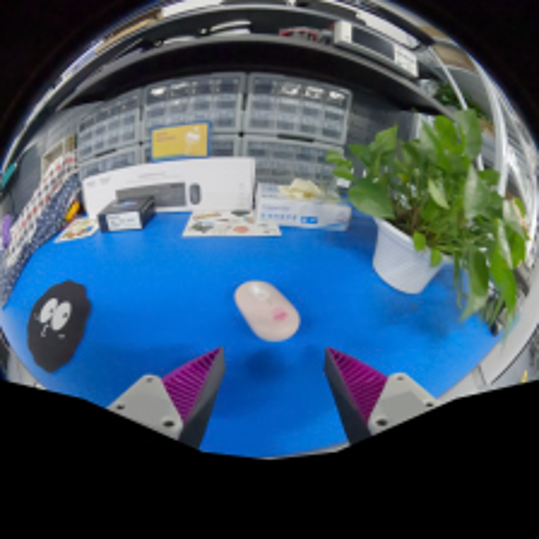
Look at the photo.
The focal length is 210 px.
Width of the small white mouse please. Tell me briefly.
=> 5.4 centimeters
